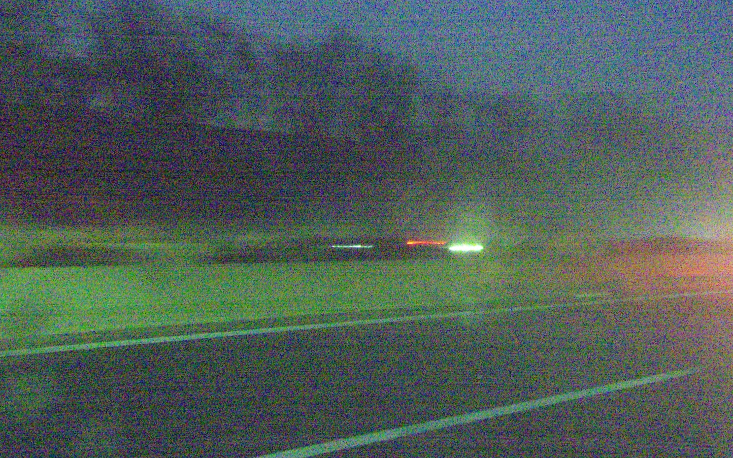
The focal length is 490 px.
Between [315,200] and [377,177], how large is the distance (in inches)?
246

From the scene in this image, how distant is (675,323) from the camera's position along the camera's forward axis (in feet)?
25.2

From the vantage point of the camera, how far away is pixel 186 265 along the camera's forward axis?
8093mm

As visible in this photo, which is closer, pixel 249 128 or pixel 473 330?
pixel 473 330

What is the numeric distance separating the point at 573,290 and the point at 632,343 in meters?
5.51

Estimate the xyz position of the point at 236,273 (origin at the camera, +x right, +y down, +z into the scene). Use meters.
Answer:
(-2.20, 0.73, 8.38)

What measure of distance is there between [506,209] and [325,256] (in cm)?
4287

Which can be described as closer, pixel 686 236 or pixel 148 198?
pixel 686 236

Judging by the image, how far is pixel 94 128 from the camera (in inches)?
1729

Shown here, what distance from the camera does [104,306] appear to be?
741 centimetres

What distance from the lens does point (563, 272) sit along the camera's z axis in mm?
11910

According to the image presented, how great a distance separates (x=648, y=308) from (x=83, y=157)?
3554 centimetres

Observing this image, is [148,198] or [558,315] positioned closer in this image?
[558,315]

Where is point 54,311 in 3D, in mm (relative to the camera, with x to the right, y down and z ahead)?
(-4436, 1135, 7168)

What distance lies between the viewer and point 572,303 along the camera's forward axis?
32.6 ft

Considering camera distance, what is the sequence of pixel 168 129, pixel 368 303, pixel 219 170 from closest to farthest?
pixel 368 303 < pixel 219 170 < pixel 168 129

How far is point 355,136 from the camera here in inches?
1840

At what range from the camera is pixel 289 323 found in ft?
24.5

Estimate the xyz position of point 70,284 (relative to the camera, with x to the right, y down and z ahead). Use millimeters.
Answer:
(-4322, 788, 7344)

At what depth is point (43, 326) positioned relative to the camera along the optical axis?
23.1 feet

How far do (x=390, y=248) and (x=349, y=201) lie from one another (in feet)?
101

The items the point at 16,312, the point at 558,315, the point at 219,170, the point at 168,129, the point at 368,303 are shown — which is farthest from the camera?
the point at 168,129

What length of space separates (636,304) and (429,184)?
109 ft
